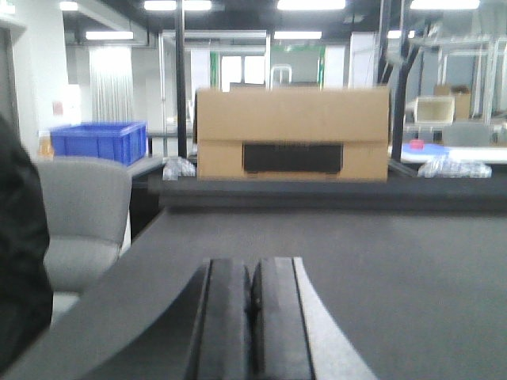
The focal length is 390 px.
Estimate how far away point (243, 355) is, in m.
0.073
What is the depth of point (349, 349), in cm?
7.6
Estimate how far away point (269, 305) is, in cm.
8.7
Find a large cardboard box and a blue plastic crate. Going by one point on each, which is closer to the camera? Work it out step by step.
Large cardboard box: pixel (287, 134), depth: about 89.4 cm
Blue plastic crate: pixel (119, 142), depth: about 140.1 cm
Depths: 89.4 < 140.1
Closer: large cardboard box
